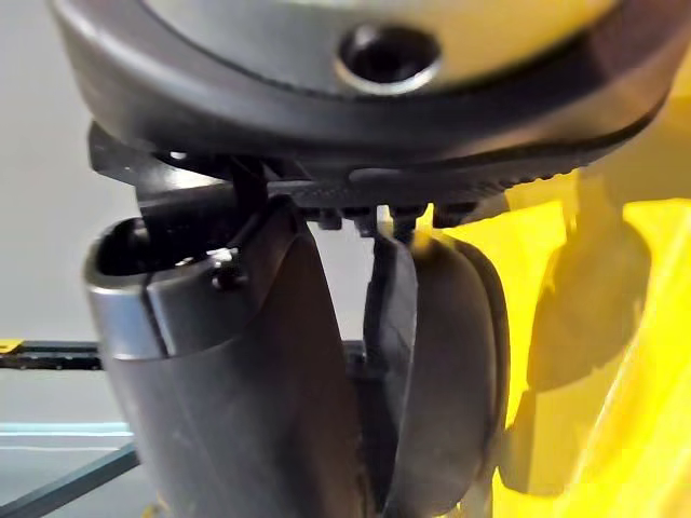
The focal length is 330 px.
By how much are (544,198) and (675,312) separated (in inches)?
2.07

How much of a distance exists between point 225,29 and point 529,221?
118mm

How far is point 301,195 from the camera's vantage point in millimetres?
83

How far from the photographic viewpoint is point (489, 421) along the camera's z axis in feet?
0.345

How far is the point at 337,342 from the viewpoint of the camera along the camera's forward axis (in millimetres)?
87

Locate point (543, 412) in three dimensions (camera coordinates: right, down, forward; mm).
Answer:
(72, 56, 123)

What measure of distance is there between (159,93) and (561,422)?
152mm

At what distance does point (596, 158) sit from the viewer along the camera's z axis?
0.217 feet

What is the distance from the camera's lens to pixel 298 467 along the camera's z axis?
0.071 m

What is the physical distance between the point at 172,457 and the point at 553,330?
125 mm

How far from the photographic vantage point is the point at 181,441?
0.219 ft

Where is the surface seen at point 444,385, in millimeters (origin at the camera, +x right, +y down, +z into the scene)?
(29, 38, 101)

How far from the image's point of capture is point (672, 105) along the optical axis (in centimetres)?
9.1

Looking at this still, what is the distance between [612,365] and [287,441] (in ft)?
0.355

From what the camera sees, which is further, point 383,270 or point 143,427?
point 383,270

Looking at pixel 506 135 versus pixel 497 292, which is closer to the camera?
pixel 506 135

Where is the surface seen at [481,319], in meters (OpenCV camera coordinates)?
(0.041, 0.018, 0.104)

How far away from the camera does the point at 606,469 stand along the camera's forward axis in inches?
4.25

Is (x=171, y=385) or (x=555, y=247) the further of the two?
(x=555, y=247)

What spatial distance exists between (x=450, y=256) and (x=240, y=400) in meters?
0.073

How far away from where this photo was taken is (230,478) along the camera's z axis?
7.0cm
